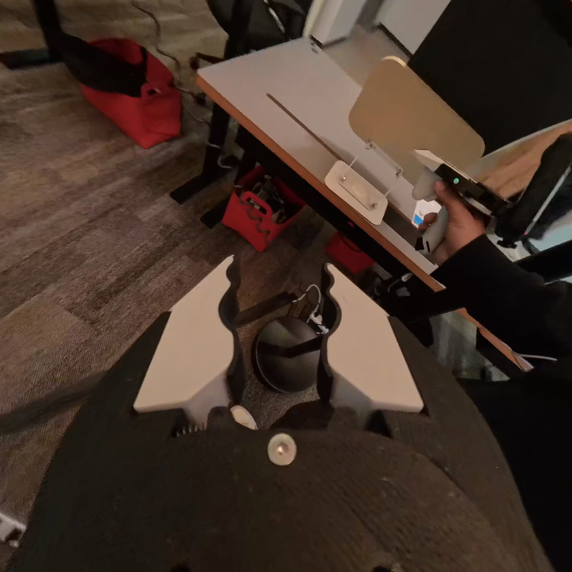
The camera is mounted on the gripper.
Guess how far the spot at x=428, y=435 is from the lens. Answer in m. around 0.056 meters
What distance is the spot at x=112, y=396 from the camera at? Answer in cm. around 6.4 centimeters
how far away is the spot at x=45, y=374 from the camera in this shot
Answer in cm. around 84.7 centimeters
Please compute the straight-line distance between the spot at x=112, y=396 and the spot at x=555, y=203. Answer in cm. around 43.1 centimeters
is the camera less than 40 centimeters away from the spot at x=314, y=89 nope
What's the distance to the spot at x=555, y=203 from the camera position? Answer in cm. around 27.5 centimeters
